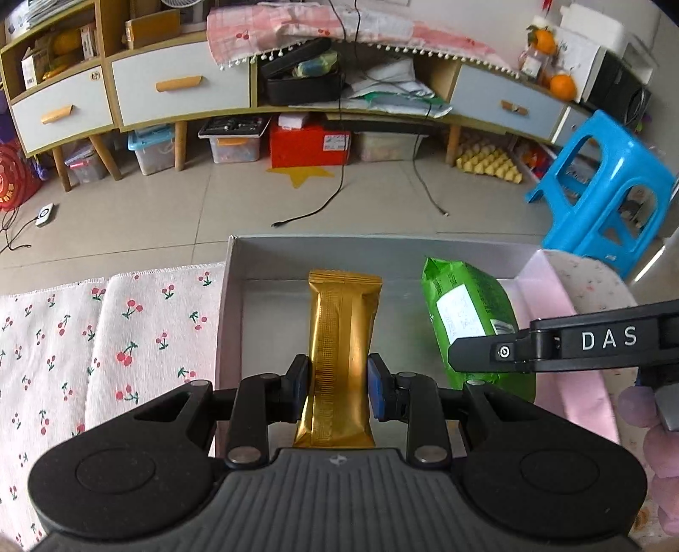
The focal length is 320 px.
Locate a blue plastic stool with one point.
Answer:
(602, 191)

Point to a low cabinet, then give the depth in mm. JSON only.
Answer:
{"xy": [178, 85], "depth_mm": 577}

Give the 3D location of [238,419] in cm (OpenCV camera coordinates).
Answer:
(-2.5, 3.4, 7.4)

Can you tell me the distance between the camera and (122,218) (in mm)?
695

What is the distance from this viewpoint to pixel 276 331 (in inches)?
7.96

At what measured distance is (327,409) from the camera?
131 mm

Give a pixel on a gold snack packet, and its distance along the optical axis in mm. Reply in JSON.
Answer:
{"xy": [341, 335], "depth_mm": 148}

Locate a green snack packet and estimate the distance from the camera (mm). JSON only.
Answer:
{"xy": [464, 306], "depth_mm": 168}

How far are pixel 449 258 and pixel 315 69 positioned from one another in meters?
0.633

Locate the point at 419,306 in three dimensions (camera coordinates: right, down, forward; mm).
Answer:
(62, 14, 231)

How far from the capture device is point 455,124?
84.8 centimetres

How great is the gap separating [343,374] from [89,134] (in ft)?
3.140

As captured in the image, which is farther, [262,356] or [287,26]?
[287,26]

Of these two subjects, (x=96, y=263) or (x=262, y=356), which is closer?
(x=262, y=356)

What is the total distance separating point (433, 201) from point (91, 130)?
1.010 meters

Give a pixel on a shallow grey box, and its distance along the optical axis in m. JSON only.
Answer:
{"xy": [231, 297], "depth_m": 0.171}

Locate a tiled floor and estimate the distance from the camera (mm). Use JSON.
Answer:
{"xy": [211, 204], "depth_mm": 749}

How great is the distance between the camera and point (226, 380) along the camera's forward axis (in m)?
0.147

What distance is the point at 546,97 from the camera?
72.1cm

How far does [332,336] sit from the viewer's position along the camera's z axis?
0.147m

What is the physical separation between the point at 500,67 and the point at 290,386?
0.979 m

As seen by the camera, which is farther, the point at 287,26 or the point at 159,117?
the point at 159,117

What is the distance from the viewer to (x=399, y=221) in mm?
786
